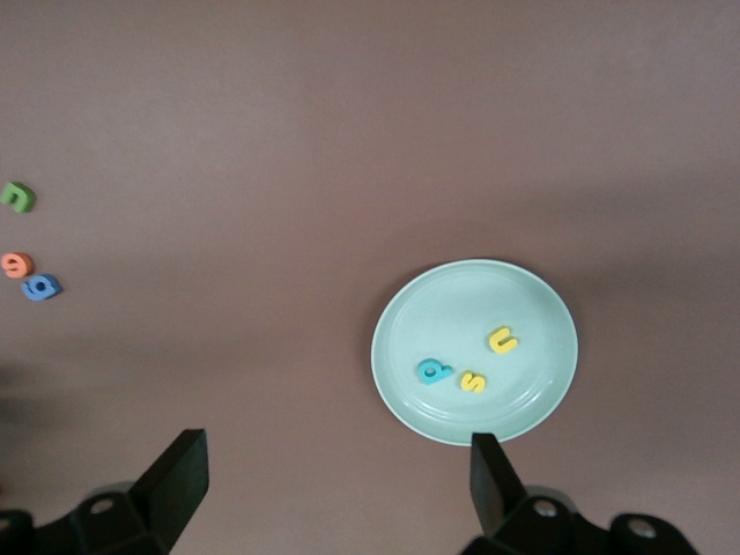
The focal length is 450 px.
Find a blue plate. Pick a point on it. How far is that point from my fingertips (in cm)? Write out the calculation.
Where the fingertips would meet: pixel (343, 442), depth ≈ 16.4 cm
Blue plate: pixel (443, 317), depth ≈ 44.4 cm
Ahead = object depth − fingertip depth = 44.4 − 16.4 = 28.0 cm
Right of the fingertips ≈ 8.1 cm
Down from the fingertips ≈ -2.2 cm
Total distance = √(ahead² + right² + down²) = √(28.0² + 8.1² + (-2.2)²) = 29.2 cm
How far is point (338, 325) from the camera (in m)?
0.458
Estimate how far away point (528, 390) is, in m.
0.456
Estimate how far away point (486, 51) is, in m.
0.378
